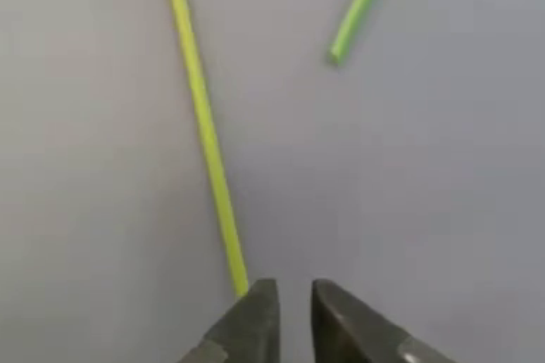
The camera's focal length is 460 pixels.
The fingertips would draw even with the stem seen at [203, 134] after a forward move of 4.1 cm.
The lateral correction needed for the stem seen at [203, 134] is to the left.
